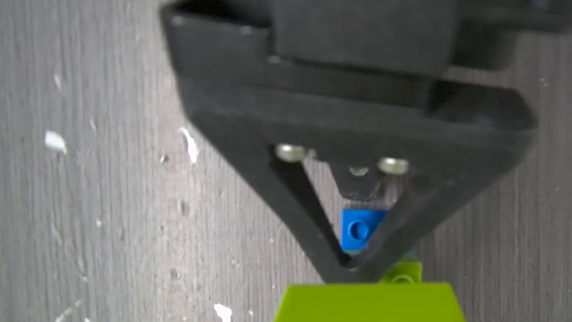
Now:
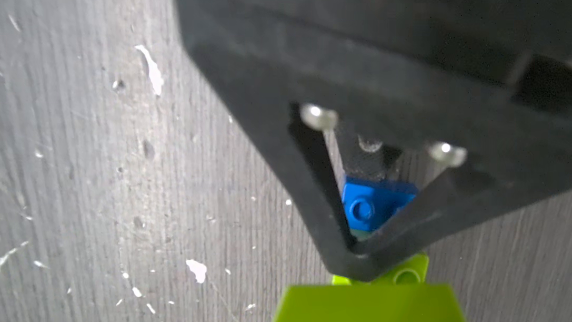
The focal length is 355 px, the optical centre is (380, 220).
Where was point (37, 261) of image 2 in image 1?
[86, 319]
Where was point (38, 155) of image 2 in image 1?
[98, 223]
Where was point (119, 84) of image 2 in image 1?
[165, 159]
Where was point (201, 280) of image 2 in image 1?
out of view
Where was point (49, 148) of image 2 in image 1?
[107, 216]
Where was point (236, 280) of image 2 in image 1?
[258, 321]
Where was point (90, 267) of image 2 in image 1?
[130, 320]
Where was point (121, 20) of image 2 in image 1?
[170, 111]
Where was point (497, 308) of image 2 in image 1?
out of view
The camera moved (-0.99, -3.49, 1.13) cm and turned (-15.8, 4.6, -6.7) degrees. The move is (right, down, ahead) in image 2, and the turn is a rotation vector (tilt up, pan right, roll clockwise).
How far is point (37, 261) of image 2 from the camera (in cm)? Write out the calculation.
In image 1: (86, 319)
Lens distortion: small, but non-square pixels can throw off triangulation
Depth by eye ≈ 14.8 cm
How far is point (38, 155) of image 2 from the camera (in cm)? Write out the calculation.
In image 1: (98, 223)
Lens distortion: small
Without the rotation = (98, 223) rotated by (15.8, -4.6, 6.7) degrees = (39, 79)
Shift in y = 79 - 155 = -76 px
Pixels from centre = 79 - 220 = -141 px
Depth = (focal length · move down - pixels from centre · move ahead) / shift = (355 · (-3.49) - (-141) · 1.13) / (-76) = (-1238.95 - (-159.33)) / (-76) = -1079.62 / (-76) = 14.2 cm
